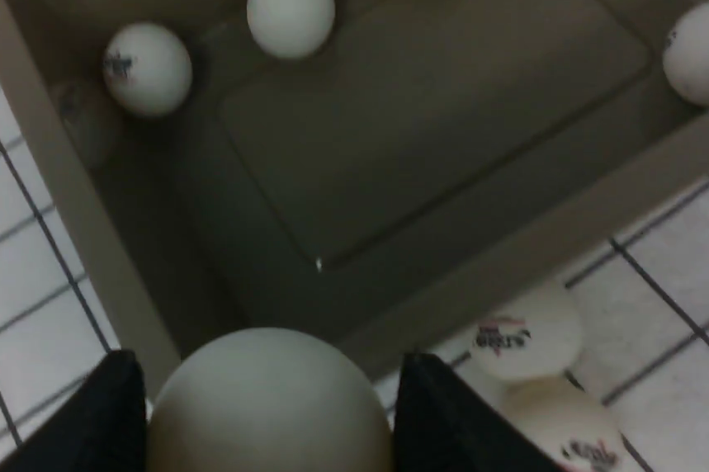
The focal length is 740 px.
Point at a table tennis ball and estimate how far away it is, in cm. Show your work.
Pixel: (270, 438)
Edge pixels: (150, 420), (385, 420)
Span in the image = 385 - 150 = 235 px
Actual span: about 3.4 cm
Depth = focal length * actual span / span in the image = 740 * 3.4 / 235 = 10.7 cm
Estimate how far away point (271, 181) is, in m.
0.322
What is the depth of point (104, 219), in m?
0.227
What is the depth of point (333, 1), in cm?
34.1
